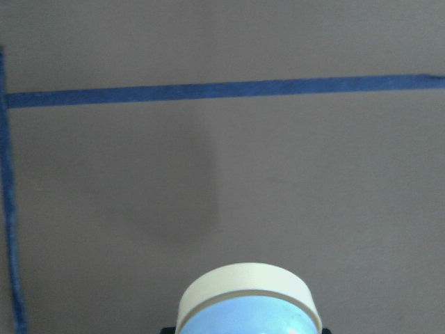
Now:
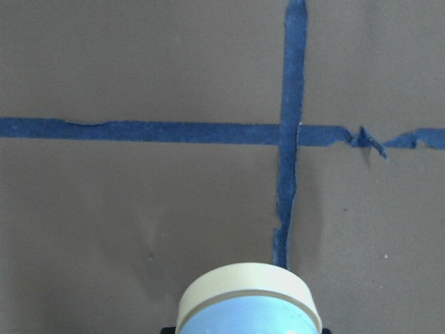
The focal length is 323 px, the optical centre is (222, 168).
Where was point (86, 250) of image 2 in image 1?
[435, 173]
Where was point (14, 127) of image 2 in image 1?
[390, 84]
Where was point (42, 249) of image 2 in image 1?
[402, 176]
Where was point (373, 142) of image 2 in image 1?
out of view
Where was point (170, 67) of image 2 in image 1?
out of view
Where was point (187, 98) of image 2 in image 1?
out of view
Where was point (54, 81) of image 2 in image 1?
[422, 49]
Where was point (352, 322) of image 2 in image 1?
out of view
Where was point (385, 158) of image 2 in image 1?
out of view
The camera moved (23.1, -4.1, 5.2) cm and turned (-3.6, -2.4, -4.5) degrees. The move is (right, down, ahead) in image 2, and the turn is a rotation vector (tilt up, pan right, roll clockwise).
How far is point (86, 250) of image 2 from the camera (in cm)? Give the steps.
Match in image 1: (435, 173)
Lens distortion: small
Without the rotation = (435, 173) rotated by (3.6, 2.4, 4.5) degrees = (455, 170)
Parallax in x = 455 − 86 = 369 px
Pixels from centre = 455 − 222 = 233 px
Depth = (focal length × move right − pixels from centre × move ahead) / parallax = (323 × 23.1 − 233 × 5.2) / 369 = (7461.3 − 1211.6) / 369 = 6249.7 / 369 = 16.9 cm
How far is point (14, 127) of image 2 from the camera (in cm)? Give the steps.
Match in image 1: (390, 84)
Lens distortion: small
Without the rotation = (390, 84) rotated by (3.6, 2.4, 4.5) degrees = (418, 74)
Parallax in x = 418 − 14 = 404 px
Pixels from centre = 418 − 222 = 196 px
Depth = (focal length × move right − pixels from centre × move ahead) / parallax = (323 × 23.1 − 196 × 5.2) / 404 = (7461.3 − 1019.2) / 404 = 6442.1 / 404 = 15.9 cm
